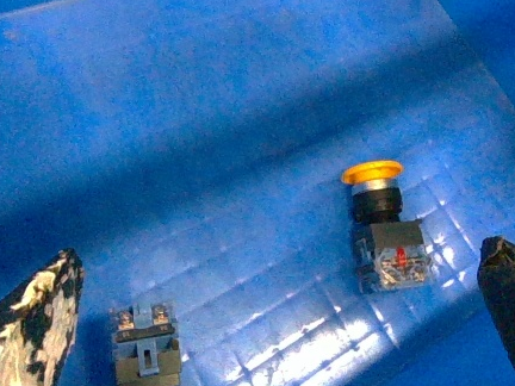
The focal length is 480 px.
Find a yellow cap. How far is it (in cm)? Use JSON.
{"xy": [374, 169], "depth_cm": 29.1}
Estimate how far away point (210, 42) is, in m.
0.329
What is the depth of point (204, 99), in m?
0.313
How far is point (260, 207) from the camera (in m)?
0.296
